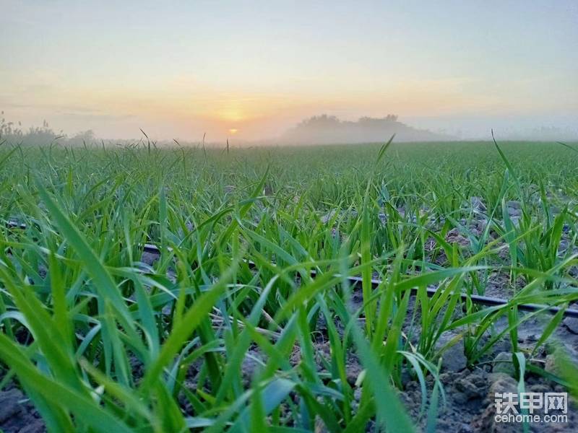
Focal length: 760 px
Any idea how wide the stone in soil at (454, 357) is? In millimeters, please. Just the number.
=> 46
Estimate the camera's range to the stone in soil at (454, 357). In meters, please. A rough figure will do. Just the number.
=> 1.34
